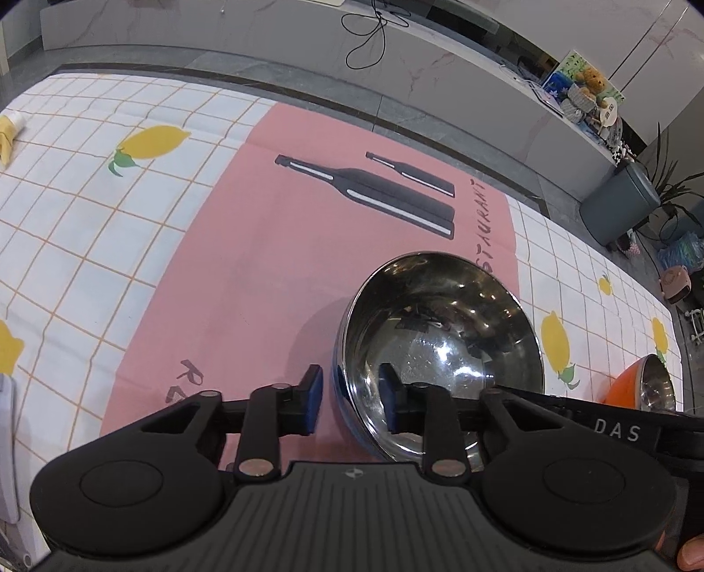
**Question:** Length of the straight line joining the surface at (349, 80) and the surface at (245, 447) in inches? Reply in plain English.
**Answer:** It's about 54.1 inches.

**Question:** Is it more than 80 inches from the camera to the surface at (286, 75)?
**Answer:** no

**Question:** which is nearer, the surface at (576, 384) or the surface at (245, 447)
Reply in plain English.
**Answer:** Should be the surface at (245, 447).

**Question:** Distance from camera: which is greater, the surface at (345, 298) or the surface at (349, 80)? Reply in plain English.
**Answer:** The surface at (349, 80), it's more distant.

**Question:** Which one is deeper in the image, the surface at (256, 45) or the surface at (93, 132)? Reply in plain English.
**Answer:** The surface at (256, 45) is deeper.

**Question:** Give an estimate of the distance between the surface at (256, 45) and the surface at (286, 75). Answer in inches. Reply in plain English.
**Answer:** Straight line: 8.1 inches.

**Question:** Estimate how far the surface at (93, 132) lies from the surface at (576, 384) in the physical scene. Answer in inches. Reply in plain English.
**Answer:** The distance is about 22.5 inches.

